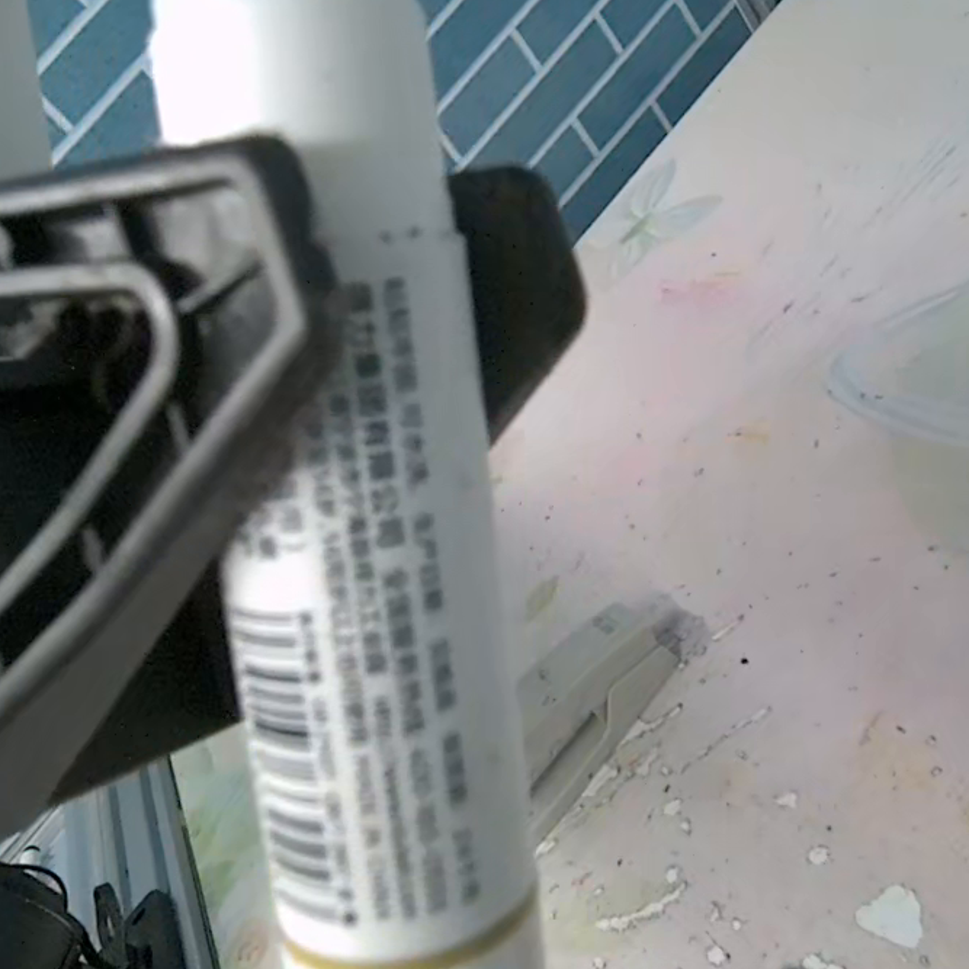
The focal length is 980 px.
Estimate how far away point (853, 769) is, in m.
0.350
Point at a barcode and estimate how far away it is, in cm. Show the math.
Pixel: (272, 647)
Edges: (266, 613), (311, 913)
Span in the image = √((311 - 266)² + (913 - 613)²) = 303 px
Real span ≈ 2.5 cm
Distance = focal length · real span / span in the image = 980 · 2.5 / 303 = 8.1 cm
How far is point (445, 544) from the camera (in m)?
0.082
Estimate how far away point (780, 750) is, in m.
0.374
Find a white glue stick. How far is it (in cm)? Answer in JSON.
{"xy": [291, 47], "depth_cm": 7.5}
